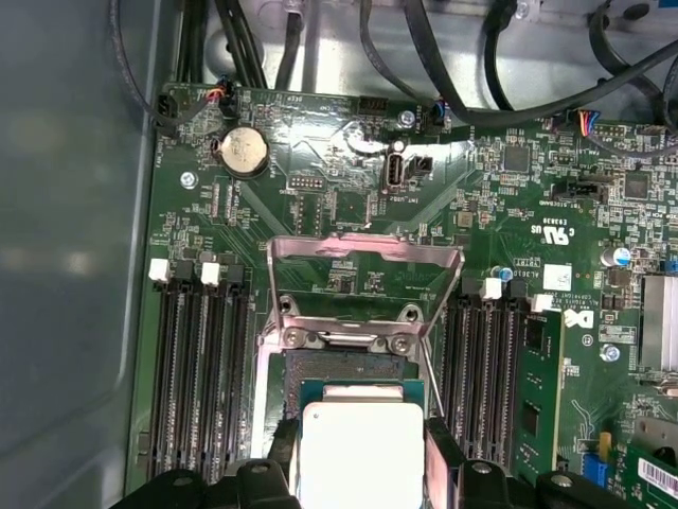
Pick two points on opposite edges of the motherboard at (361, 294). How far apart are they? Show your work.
Real size: about 22.7 cm
Opposite edges: (144, 288), (661, 303)
Size in pixels = sqrt((661 - 144)^2 + (303 - 288)^2) = 517 px
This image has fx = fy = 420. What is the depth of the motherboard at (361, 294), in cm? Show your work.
Depth = focal length * real size / size in pixels = 420 * 22.7 / 517 = 18.4 cm
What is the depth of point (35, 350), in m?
0.119
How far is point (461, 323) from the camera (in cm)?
18.5
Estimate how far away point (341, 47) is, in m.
0.204
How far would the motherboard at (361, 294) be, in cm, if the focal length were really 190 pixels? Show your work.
Depth = focal length * real size / size in pixels = 190 * 22.7 / 517 = 8.3 cm
